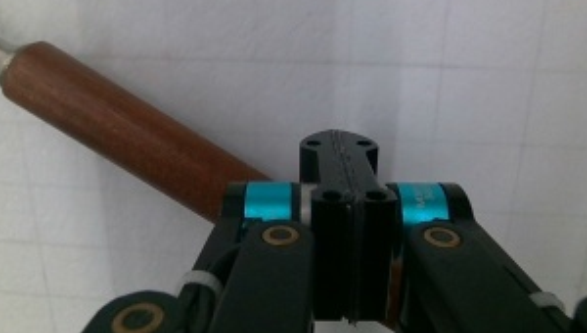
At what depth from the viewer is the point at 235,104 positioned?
11.5 centimetres

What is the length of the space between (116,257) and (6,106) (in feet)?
0.18

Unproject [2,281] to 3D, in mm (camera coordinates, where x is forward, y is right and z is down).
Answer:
(142, -96, 38)

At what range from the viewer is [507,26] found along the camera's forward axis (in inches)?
4.07

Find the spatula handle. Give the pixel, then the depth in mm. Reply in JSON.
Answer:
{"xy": [114, 126], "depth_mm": 105}

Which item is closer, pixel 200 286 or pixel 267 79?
pixel 200 286

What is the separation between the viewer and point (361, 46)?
10.8 centimetres

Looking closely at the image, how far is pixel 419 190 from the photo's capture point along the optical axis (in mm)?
77

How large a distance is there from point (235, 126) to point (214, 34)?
25 millimetres

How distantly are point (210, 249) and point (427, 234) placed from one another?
3.5 cm

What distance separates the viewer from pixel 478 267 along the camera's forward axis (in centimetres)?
6.1

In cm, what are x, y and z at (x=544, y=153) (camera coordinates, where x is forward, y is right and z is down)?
(11.3, 6.7, -0.3)

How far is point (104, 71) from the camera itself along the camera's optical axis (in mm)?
115

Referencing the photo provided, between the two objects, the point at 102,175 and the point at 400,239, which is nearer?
the point at 400,239

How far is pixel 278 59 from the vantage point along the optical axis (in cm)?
11.0

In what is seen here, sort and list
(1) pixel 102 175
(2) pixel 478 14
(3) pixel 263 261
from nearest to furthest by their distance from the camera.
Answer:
1. (3) pixel 263 261
2. (2) pixel 478 14
3. (1) pixel 102 175

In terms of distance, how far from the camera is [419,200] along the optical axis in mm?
75
